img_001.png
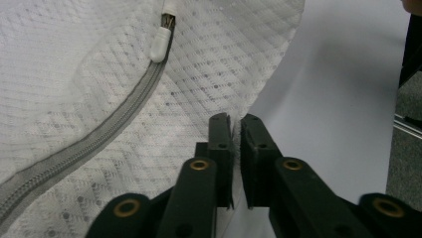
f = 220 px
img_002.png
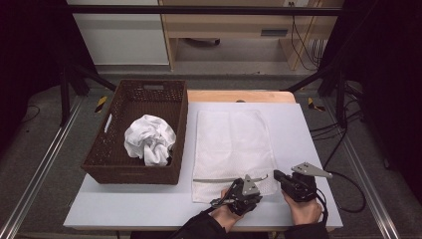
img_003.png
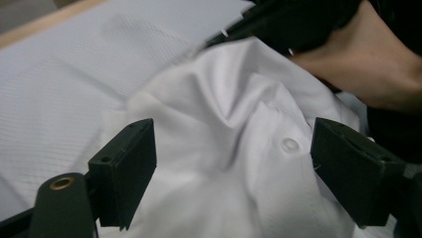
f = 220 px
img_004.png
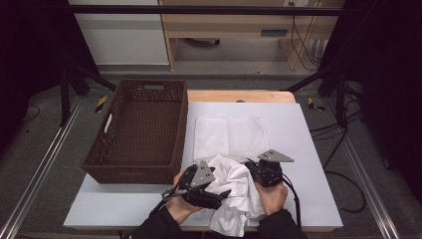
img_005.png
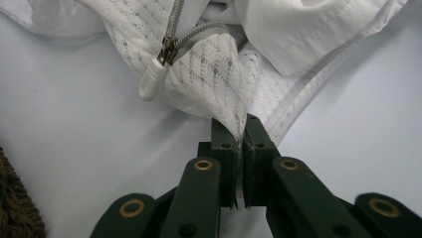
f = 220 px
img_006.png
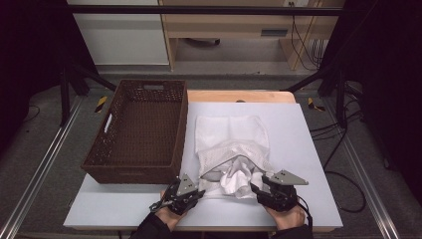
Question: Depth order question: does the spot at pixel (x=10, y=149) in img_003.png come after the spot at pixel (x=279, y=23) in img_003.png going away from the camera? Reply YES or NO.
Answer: YES

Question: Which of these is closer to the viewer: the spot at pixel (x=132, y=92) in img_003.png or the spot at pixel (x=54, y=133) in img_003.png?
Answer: The spot at pixel (x=54, y=133) in img_003.png

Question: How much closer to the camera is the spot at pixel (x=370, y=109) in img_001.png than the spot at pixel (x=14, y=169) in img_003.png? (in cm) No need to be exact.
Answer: 7 cm

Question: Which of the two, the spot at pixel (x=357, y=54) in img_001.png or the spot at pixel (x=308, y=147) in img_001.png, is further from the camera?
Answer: The spot at pixel (x=357, y=54) in img_001.png

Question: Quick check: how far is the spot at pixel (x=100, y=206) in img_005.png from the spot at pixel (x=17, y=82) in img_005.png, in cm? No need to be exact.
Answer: 10 cm

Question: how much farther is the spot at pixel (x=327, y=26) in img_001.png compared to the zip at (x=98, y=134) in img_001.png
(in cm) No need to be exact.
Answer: 6 cm

